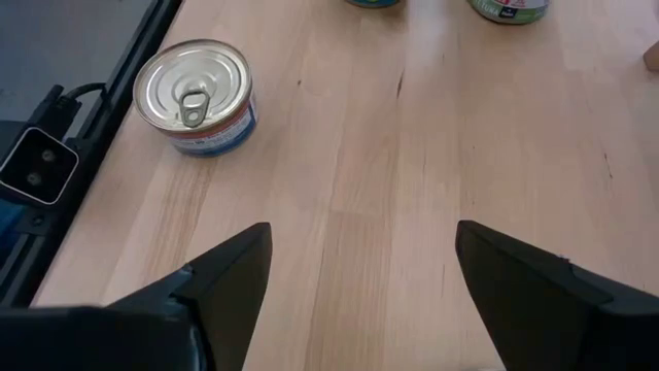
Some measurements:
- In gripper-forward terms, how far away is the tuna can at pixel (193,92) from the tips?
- 15.6 centimeters
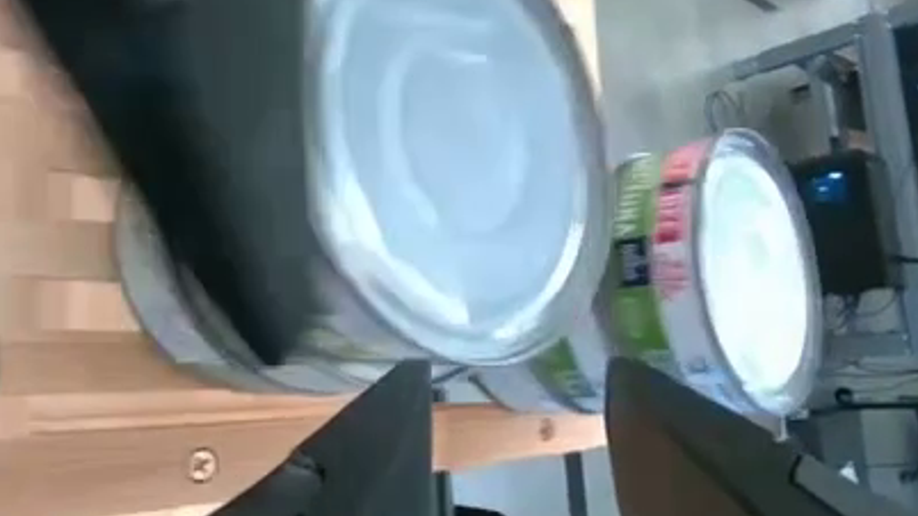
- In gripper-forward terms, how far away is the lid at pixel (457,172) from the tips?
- 4.7 centimeters
